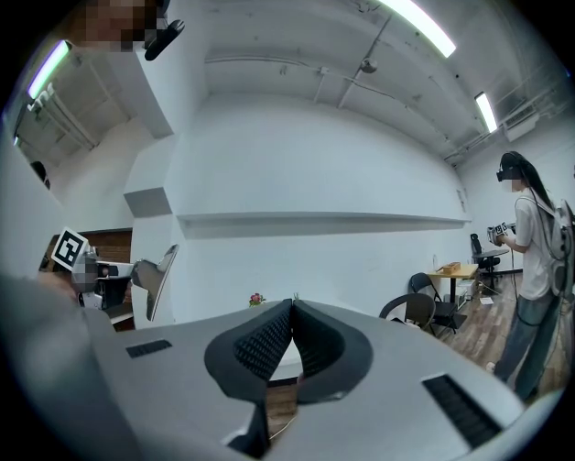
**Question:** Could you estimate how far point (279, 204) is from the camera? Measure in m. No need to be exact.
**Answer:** It's 1.03 m away.

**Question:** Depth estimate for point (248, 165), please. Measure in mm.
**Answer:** Close to 1061 mm.

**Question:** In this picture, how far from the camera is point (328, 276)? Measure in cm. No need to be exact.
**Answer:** About 115 cm from the camera.

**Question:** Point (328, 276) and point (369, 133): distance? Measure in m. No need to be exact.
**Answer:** 1.90 m or so.

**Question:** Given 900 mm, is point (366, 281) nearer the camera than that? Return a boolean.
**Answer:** False

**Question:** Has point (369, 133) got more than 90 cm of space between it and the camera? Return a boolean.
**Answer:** True

